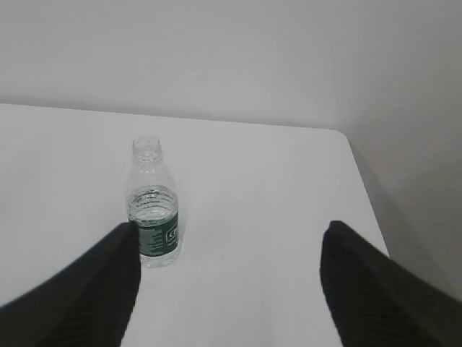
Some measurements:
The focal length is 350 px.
Let's figure out how wide the bottle is. I need it in inches.
2.2 in.
What is the distance between the camera and the bottle? I need it in inches.
15.4 in.
